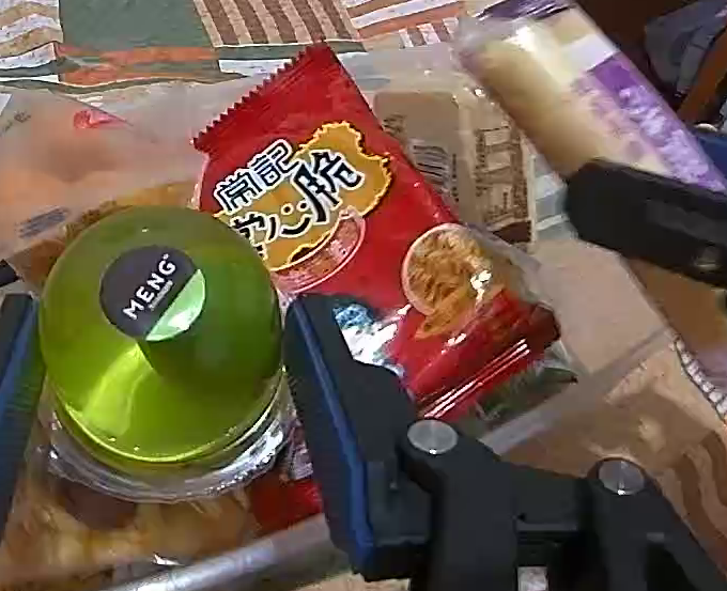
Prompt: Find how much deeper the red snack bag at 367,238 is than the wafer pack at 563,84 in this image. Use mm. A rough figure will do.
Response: 36

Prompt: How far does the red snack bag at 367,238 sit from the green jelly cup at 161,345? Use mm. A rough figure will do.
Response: 89

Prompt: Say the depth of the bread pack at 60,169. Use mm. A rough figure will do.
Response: 145

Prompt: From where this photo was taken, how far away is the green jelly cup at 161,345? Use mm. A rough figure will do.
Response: 93

